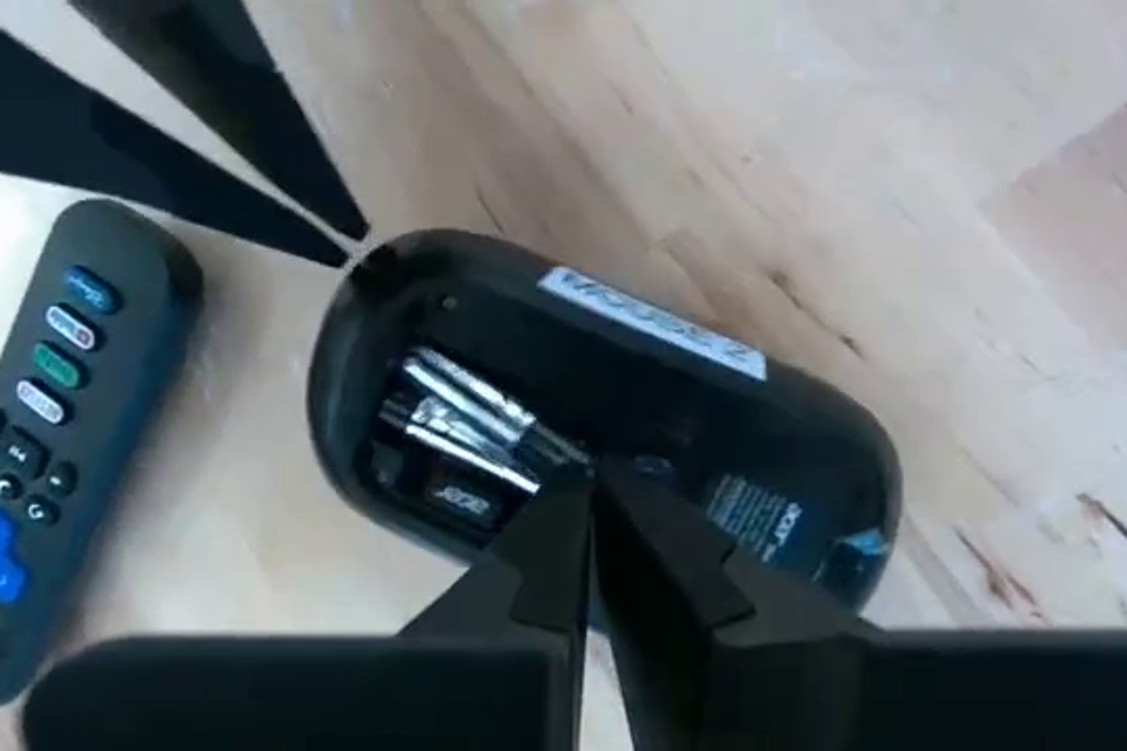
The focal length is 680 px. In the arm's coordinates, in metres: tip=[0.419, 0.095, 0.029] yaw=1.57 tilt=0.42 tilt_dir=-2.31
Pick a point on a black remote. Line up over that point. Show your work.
Black remote: pixel (15, 480)
Where the gripper would land: (635, 449)
Offset right in the image ≈ -0.146 m
Offset up in the image ≈ -0.011 m
Image right, in the arm's axes = (cos(yaw), sin(yaw)) = (cos(1.57), sin(1.57)) = (0.001, 1.000)
Image up, in the arm's axes = (-sin(yaw), cos(yaw)) = (-1.000, 0.001)
Move = offset right × image right + offset up × image up = -0.146 × (0.001, 1.000) + (-0.011) × (-1.000, 0.001) = (0.011, -0.146) m
New position = tip + move = (0.419, 0.095) + (0.011, -0.146) = (0.430, -0.051) m
Length of the move = √(0.011² + (-0.146)²) = 0.146 m
Lined up before the move (within 0.02 m)? 0.146 ≥ 0.02, so no
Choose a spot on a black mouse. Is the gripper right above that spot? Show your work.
Black mouse: pixel (704, 449)
Where the gripper would land: (635, 449)
Offset right in the image ≈ 0.016 m
Offset up in the image ≈ 0.006 m
Image right, in the arm's axes = (cos(yaw), sin(yaw)) = (cos(1.57), sin(1.57)) = (0.001, 1.000)
Image up, in the arm's axes = (-sin(yaw), cos(yaw)) = (-1.000, 0.001)
Move = offset right × image right + offset up × image up = 0.016 × (0.001, 1.000) + 0.006 × (-1.000, 0.001) = (-0.006, 0.016) m
New position = tip + move = (0.419, 0.095) + (-0.006, 0.016) = (0.413, 0.111) m
Length of the move = √((-0.006)² + 0.016²) = 0.017 m
Lined up (within 0.02 m)? 0.017 < 0.02, so yes
